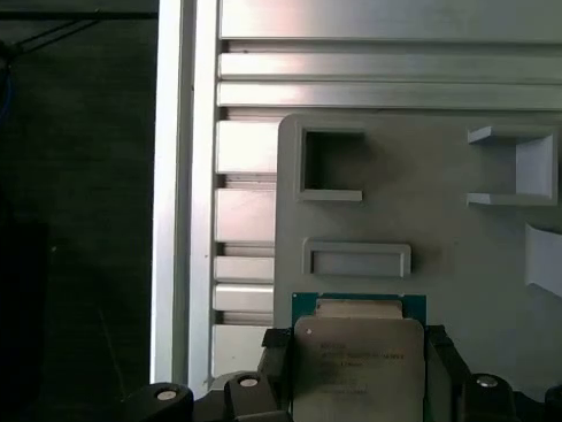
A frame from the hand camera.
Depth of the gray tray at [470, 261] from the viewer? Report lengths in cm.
about 25.5 cm
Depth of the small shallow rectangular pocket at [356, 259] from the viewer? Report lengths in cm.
about 24.9 cm
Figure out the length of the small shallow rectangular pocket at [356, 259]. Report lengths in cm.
about 5.8 cm
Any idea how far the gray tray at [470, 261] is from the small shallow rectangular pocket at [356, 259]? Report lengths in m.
about 0.065 m
